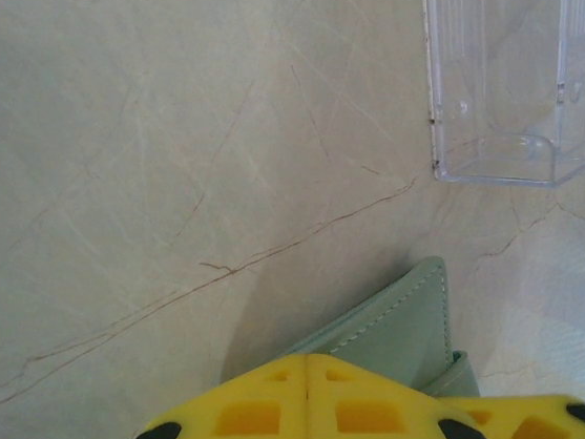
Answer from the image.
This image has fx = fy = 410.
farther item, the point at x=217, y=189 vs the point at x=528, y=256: The point at x=528, y=256
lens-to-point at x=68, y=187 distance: 7 cm
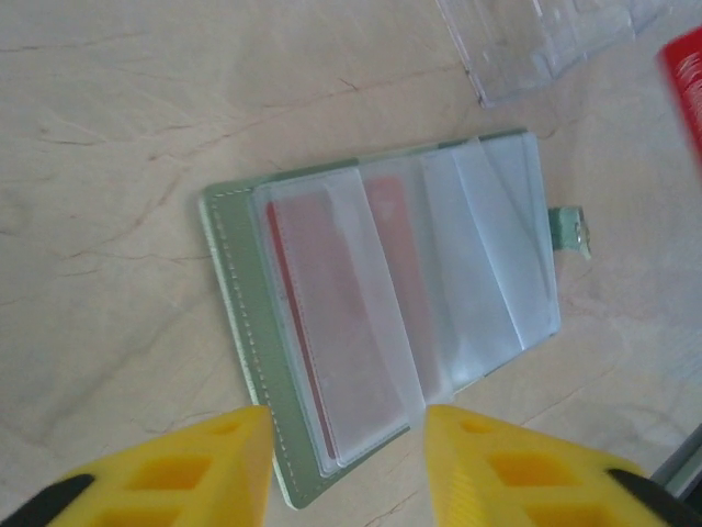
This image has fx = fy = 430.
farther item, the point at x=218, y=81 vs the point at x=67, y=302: The point at x=218, y=81
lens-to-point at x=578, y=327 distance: 24 cm
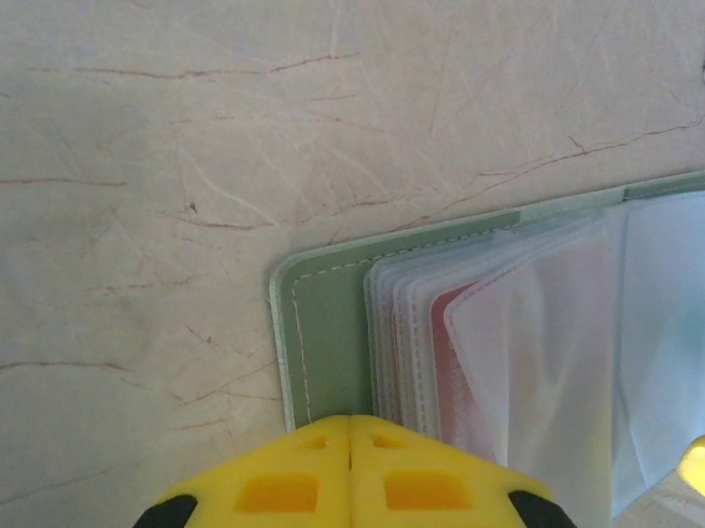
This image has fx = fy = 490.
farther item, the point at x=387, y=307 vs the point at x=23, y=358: The point at x=387, y=307
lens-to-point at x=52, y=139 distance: 6 cm
